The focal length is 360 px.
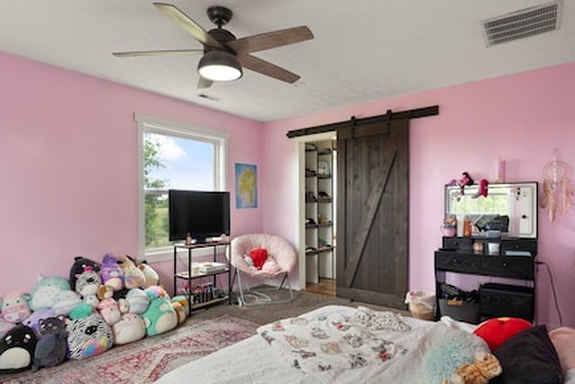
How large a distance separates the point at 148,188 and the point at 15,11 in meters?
2.24

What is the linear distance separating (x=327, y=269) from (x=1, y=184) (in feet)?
15.4

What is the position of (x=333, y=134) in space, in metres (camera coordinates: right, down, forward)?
(0.65, -0.81, 5.12)

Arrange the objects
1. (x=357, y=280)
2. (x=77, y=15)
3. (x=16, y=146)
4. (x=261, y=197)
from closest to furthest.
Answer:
(x=77, y=15) → (x=16, y=146) → (x=357, y=280) → (x=261, y=197)

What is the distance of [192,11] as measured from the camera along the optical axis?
2.50 meters

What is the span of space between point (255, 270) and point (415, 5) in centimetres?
358

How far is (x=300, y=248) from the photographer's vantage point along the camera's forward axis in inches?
214

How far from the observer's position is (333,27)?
8.91ft

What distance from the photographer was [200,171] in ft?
16.5

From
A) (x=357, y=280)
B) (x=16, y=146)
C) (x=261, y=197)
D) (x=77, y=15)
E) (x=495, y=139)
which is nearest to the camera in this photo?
(x=77, y=15)

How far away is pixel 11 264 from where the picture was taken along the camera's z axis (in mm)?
3192

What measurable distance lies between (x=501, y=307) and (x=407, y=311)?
1085mm

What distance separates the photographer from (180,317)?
3813 mm

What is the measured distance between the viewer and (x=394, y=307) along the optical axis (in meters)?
4.41

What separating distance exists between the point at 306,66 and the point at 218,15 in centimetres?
119

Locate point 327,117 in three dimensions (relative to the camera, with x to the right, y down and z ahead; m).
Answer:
(0.56, -1.05, 5.13)

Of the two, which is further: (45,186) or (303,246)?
(303,246)

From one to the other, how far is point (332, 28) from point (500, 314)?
2.97 meters

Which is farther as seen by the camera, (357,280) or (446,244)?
(357,280)

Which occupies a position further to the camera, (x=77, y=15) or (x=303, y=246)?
(x=303, y=246)

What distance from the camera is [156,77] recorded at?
3760 mm

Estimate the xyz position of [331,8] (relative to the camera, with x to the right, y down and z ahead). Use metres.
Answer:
(0.30, -1.24, 2.47)

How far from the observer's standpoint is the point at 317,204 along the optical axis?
6.15m
